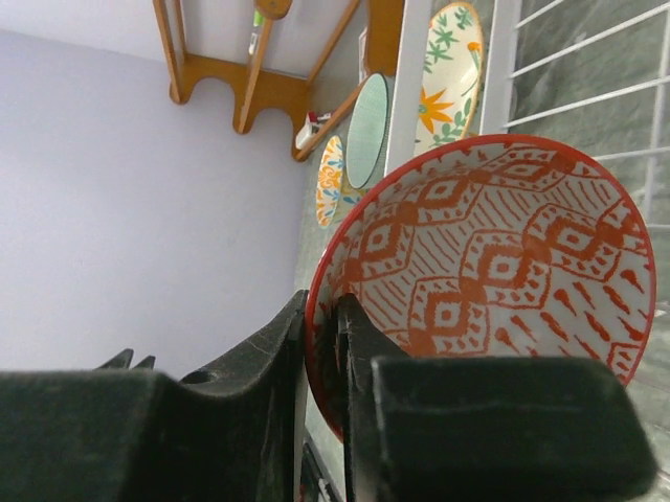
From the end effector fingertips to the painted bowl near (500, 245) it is 7.1 centimetres.
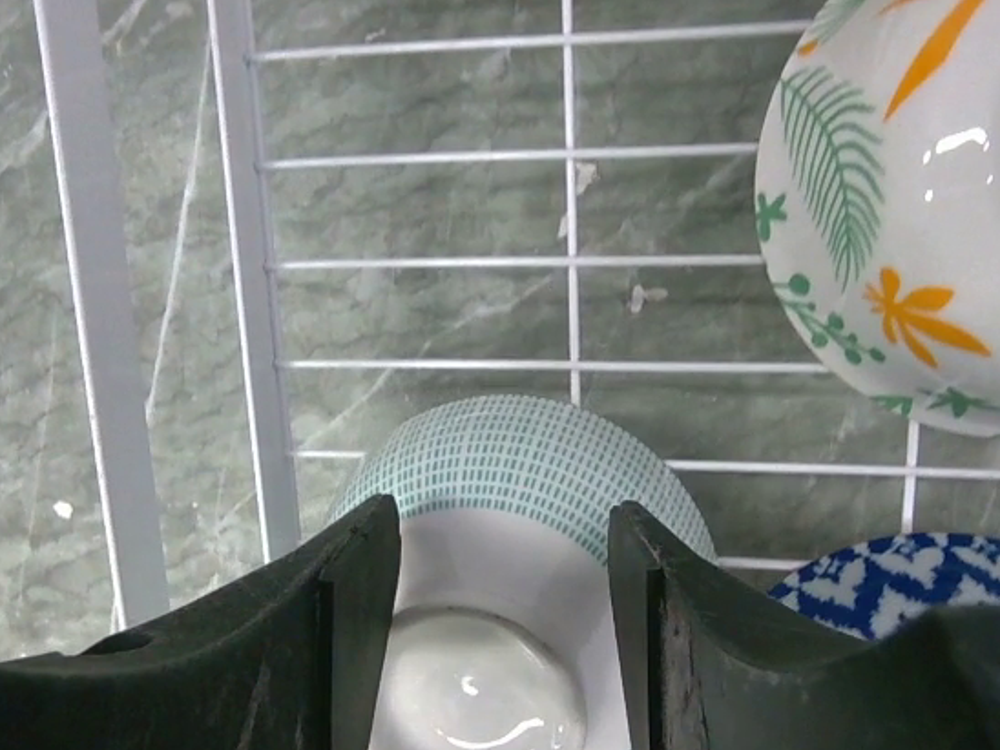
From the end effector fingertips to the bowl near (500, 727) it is 4.5 centimetres.
